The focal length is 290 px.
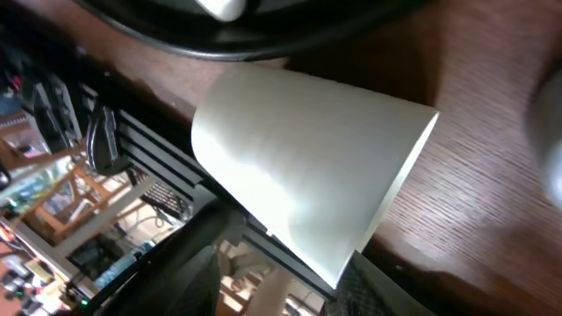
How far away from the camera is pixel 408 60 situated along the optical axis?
115 mm

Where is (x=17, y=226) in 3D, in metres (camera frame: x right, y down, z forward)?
(-1.024, 0.269, 1.109)

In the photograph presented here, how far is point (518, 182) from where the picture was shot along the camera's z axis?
0.12 m

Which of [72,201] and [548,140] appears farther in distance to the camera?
[72,201]

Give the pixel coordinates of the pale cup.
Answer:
[306,167]

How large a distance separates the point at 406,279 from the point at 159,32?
0.21 metres

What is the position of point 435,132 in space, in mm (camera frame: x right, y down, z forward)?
(70, -11, 125)

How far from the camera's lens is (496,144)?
0.380ft

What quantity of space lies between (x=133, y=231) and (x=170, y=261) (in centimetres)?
246.0

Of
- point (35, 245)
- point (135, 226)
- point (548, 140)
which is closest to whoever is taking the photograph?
point (548, 140)

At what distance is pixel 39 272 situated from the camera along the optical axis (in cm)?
117.2

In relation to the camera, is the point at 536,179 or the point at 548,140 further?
the point at 536,179

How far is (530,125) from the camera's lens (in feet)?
0.33

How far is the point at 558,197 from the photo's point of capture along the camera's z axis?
86mm

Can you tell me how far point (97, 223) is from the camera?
132.0cm

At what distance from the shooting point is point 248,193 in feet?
0.32

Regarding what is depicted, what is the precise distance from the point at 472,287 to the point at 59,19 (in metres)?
0.34

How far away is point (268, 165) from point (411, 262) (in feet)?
0.46
